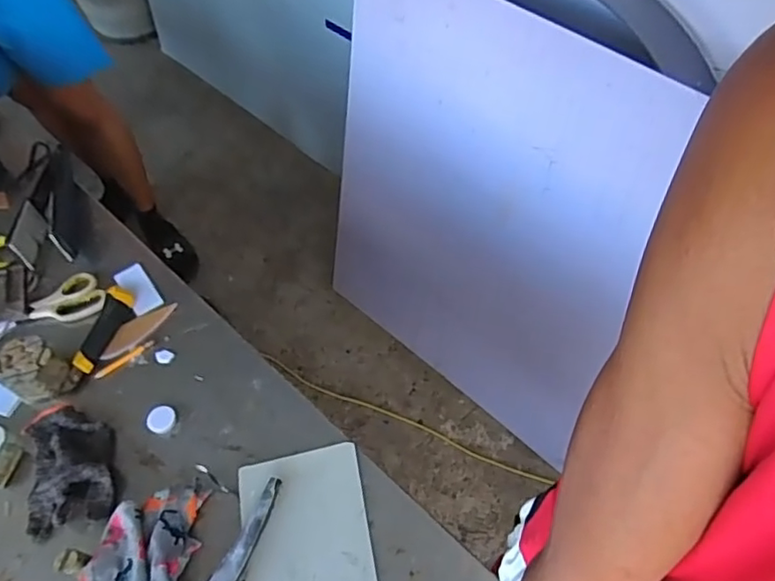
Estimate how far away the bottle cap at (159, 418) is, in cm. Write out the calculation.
Edge pixels: (145, 420), (177, 420)
Real span parallel to the image plane ≈ 4.0 cm
Apparent span = 177 - 145 = 32 px
Focal length ≈ 590 px
Depth = focal length * real span / apparent span = 590 * 4.0 / 32 = 73.8 cm
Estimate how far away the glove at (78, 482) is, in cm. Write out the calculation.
Edge pixels: (48, 409), (48, 538)
Real span parallel to the image plane ≈ 15.4 cm
Apparent span = 538 - 409 = 129 px
Depth = focal length * real span / apparent span = 590 * 15.4 / 129 = 70.4 cm
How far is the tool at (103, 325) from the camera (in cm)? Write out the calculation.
Edge pixels: (126, 290), (83, 374)
Real span parallel to the image plane ≈ 12.9 cm
Apparent span = sqrt((126 - 83)^2 + (374 - 290)^2) = 94 px
Depth = focal length * real span / apparent span = 590 * 12.9 / 94 = 81.0 cm
